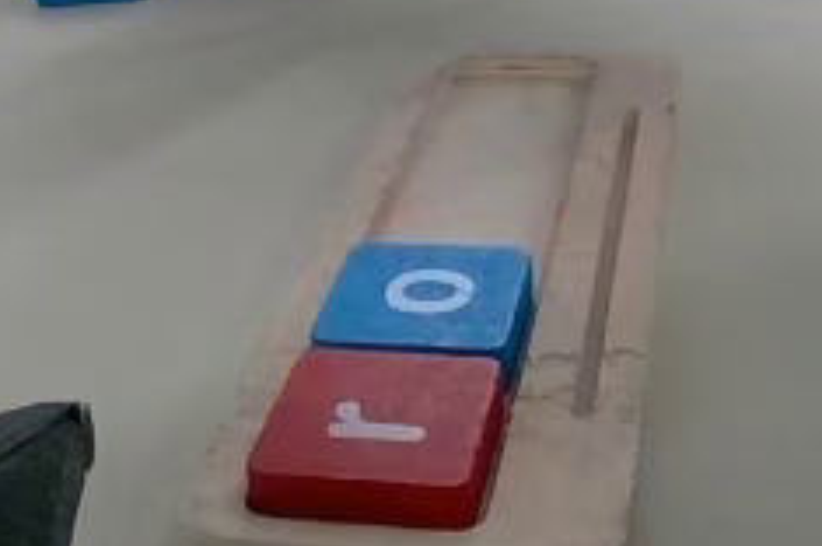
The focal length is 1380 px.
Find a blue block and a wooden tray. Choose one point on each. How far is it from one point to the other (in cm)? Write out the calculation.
Blue block: pixel (445, 299), depth ≈ 21.0 cm
Wooden tray: pixel (540, 155), depth ≈ 26.7 cm
Difference across the image ≈ 3.6 cm
Depth difference = 26.7 - 21.0 = 5.7 cm
Total distance = sqrt(difference across the image^2 + depth difference^2) = sqrt(3.6^2 + 5.7^2) = 6.7 cm
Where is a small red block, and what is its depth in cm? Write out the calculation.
Position in the image: (376, 435)
Edge pixels: (262, 430), (499, 446)
Size in the image = sqrt((499 - 262)^2 + (446 - 430)^2) = 238 px
Real size ≈ 3.2 cm
Depth = focal length * real size / size in the image = 1380 * 3.2 / 238 = 18.6 cm
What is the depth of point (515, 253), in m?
0.221
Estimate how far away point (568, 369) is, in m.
0.202
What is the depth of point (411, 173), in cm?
26.6
